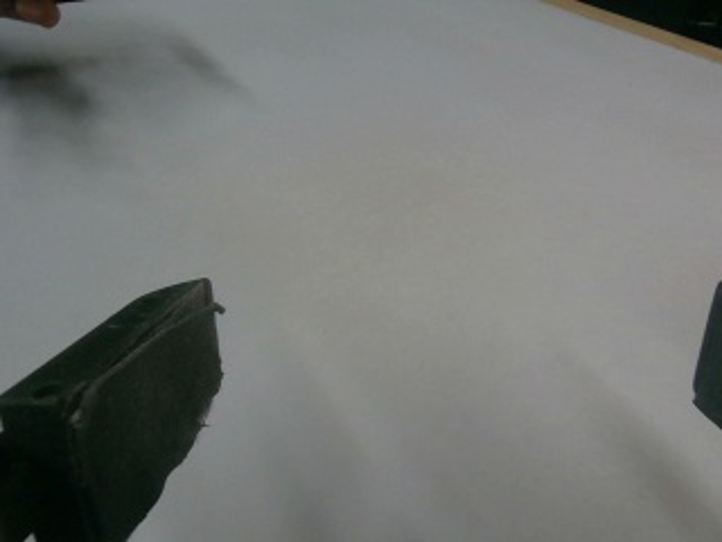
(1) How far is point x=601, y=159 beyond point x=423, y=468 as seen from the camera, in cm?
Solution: 11.9
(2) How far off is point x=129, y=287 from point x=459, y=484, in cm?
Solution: 14.9
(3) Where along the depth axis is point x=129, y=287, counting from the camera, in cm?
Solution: 20.7
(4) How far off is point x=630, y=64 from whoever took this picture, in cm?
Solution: 36.0
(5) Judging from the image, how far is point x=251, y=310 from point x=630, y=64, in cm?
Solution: 34.7
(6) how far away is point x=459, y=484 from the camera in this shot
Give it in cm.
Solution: 14.3
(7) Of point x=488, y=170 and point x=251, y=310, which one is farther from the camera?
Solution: point x=488, y=170
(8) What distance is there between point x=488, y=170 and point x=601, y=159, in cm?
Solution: 6.7
